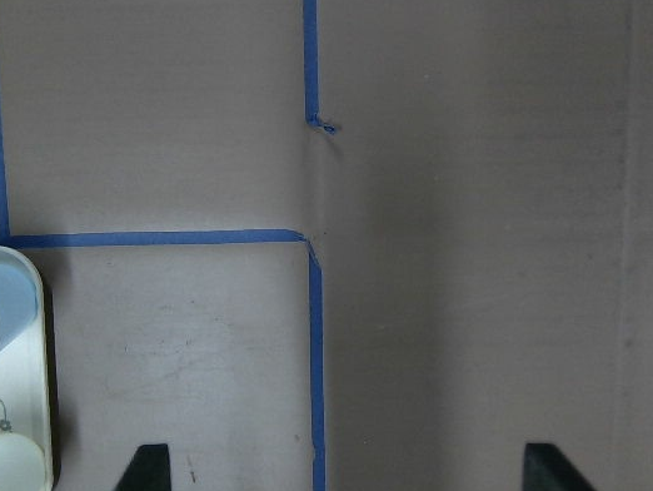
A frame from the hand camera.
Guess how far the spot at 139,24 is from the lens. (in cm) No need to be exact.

43 cm

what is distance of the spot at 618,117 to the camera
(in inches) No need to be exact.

18 in

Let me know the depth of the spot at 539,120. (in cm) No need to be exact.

44 cm

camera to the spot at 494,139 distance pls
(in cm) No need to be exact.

44 cm

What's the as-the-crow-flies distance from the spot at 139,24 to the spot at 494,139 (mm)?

279 mm

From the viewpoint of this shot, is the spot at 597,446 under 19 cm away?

nope

